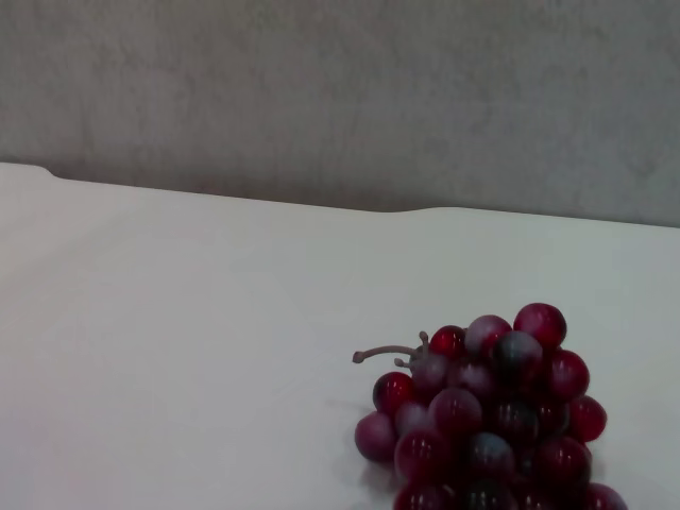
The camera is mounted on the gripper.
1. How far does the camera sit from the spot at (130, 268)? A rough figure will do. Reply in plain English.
The picture puts the spot at (130, 268) at a depth of 445 mm.
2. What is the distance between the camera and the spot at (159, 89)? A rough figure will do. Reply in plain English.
Along the camera's viewing axis, the spot at (159, 89) is 551 mm out.
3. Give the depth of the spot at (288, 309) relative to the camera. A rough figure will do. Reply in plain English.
The estimated depth of the spot at (288, 309) from the camera is 388 mm.
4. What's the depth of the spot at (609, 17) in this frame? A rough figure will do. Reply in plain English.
In camera coordinates, the spot at (609, 17) has a depth of 412 mm.
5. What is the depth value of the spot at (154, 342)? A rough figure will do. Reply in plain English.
The distance from the camera to the spot at (154, 342) is 362 mm.
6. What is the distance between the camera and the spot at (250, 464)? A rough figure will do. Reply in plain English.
The camera's distance to the spot at (250, 464) comes out to 277 mm.
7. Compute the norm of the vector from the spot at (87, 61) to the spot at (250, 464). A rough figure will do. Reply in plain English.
As the crow flies, the spot at (87, 61) to the spot at (250, 464) is 429 mm.
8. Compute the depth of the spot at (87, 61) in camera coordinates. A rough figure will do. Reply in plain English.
Along the camera's viewing axis, the spot at (87, 61) is 565 mm out.
